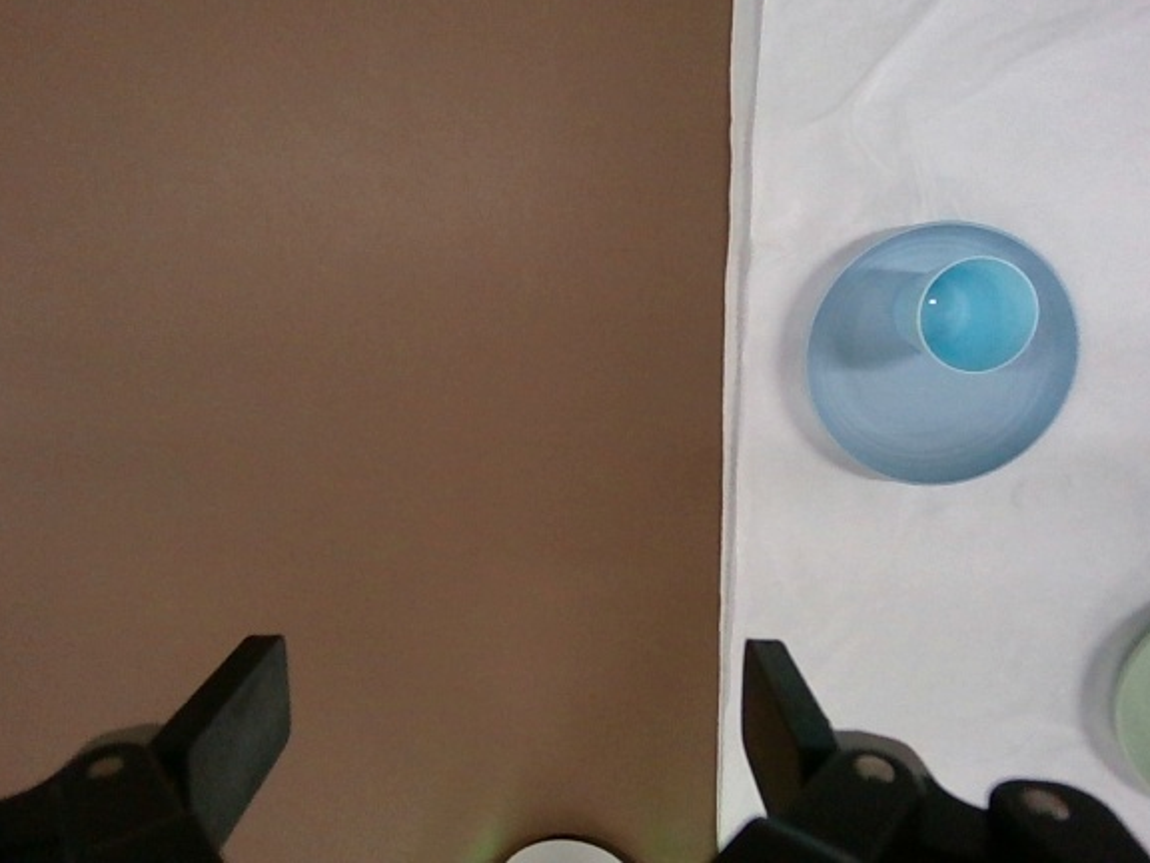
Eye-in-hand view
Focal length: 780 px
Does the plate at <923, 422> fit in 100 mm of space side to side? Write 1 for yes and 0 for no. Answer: 0
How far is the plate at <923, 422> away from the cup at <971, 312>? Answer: 90 mm
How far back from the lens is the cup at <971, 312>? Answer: 557 mm
